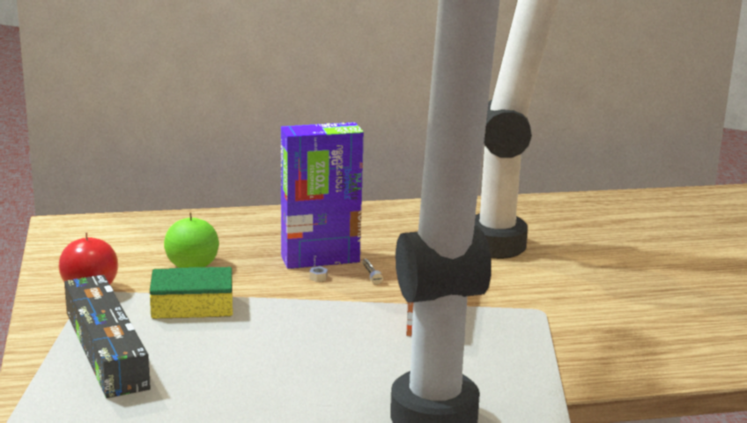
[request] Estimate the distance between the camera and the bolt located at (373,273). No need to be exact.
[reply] approx. 1.4 m
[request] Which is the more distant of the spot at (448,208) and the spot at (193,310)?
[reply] the spot at (193,310)
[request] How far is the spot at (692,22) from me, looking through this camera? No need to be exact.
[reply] approx. 1.8 m
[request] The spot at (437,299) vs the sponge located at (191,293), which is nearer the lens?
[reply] the spot at (437,299)
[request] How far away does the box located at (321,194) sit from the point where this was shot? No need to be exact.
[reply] approx. 1.4 m
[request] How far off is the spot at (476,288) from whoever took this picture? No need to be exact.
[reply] approx. 1.0 m
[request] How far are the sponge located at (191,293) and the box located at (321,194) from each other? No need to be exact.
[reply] approx. 0.2 m
